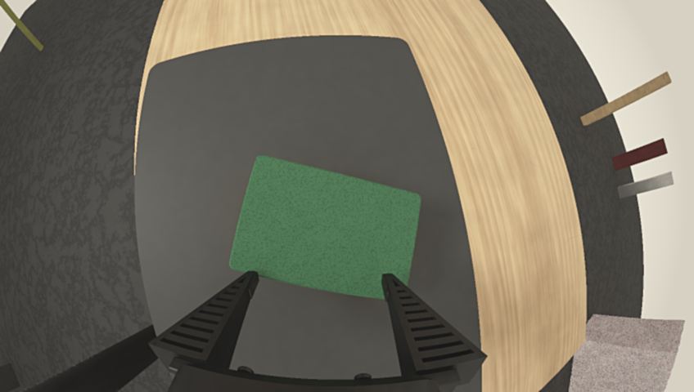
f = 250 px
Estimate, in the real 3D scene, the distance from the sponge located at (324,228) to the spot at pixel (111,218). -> Around 1195 mm
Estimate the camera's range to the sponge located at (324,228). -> Around 141 mm
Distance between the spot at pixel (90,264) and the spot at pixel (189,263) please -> Around 1211 mm
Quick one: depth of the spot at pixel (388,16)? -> Around 244 mm
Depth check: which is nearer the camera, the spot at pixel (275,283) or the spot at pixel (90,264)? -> The spot at pixel (275,283)
